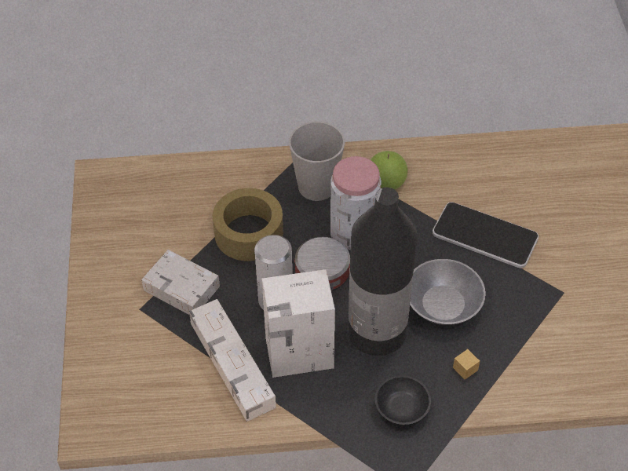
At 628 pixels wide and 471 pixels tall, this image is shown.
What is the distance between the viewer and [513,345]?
167.6 cm

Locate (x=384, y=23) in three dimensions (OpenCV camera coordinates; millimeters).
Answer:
(190, -571, 3057)

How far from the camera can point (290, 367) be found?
163.0cm

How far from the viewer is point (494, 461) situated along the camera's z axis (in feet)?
7.388

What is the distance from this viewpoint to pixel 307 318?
153.8 centimetres

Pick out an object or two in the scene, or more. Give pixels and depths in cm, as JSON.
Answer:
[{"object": "bowl", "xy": [403, 399], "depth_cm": 161.5}, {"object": "box", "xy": [180, 282], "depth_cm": 171.3}]

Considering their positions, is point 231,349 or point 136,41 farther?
point 136,41

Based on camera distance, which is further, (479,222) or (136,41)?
(136,41)

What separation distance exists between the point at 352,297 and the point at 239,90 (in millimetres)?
1410

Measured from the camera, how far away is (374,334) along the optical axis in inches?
63.83

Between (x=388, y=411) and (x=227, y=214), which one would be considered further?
(x=227, y=214)

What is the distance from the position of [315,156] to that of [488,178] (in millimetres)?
289

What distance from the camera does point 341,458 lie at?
2258 mm

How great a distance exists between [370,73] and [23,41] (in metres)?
0.929

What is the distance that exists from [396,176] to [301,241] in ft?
0.614

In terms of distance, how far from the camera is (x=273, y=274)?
1628mm

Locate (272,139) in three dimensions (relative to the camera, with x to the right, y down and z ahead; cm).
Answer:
(-10.2, -23.7, 279.6)

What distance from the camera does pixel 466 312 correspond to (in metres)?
1.702
